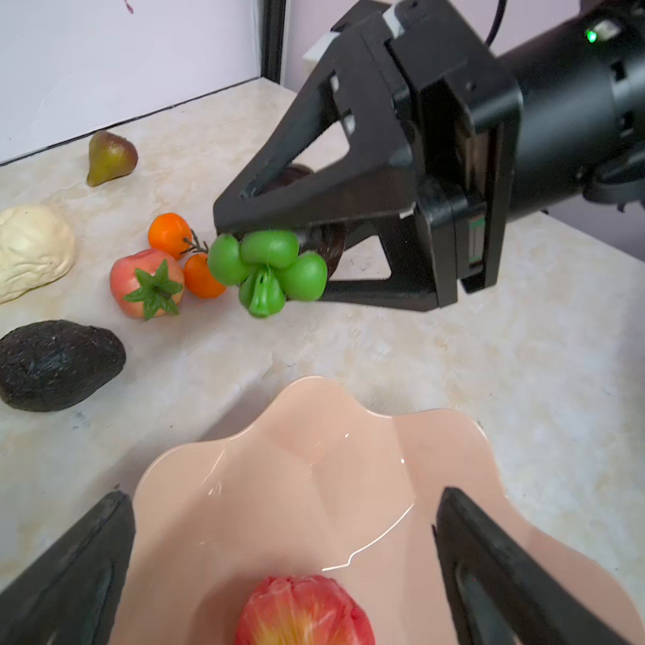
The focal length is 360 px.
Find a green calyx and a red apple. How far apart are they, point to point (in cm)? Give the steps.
Green calyx: pixel (266, 267), depth ≈ 14.7 cm
Red apple: pixel (302, 611), depth ≈ 14.9 cm
Difference in the image plane ≈ 13.4 cm
Depth difference = 14.9 - 14.7 = 0.2 cm
Total distance = √(difference in the image plane² + depth difference²) = √(13.4² + 0.2²) = 13.4 cm
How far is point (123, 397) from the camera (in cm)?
27.6
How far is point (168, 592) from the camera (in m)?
0.179
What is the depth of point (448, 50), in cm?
10.5
